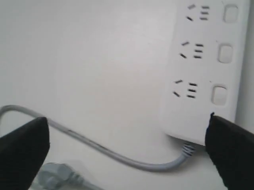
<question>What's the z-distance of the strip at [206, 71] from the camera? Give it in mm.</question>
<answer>201 mm.</answer>
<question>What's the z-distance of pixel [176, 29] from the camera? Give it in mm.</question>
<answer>219 mm.</answer>
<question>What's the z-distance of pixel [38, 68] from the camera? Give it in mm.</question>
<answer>332 mm.</answer>
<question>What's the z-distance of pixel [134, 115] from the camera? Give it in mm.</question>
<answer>249 mm.</answer>
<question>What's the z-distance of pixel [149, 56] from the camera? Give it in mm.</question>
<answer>257 mm.</answer>
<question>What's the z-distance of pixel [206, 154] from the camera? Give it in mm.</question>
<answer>213 mm.</answer>
